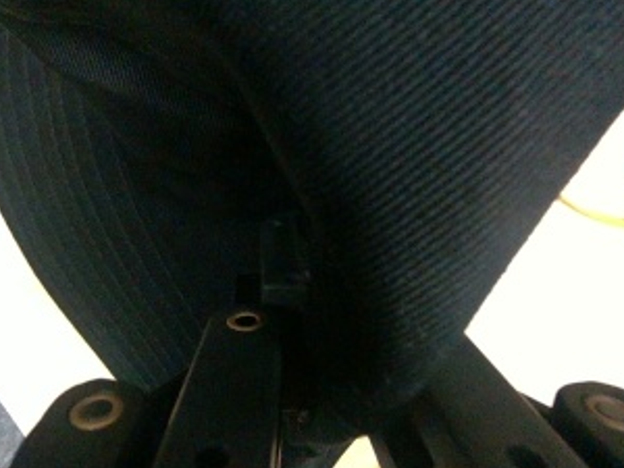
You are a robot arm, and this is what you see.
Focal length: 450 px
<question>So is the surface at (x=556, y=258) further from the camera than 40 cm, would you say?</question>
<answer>No.</answer>
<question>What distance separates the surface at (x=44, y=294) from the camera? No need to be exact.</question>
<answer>23 cm.</answer>
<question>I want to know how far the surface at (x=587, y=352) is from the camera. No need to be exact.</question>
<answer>27 cm.</answer>
